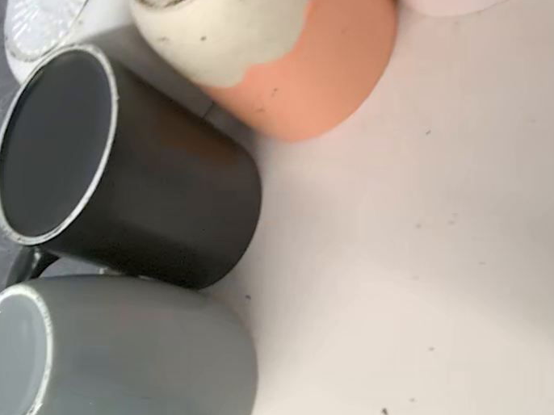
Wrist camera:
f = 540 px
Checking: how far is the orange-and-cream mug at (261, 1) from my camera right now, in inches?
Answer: 7.4 in
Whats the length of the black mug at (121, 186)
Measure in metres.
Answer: 0.121 m
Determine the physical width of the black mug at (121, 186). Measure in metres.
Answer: 0.072 m
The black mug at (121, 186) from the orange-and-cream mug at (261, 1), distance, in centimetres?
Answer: 7.9 cm
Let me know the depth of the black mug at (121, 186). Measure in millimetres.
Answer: 202 mm
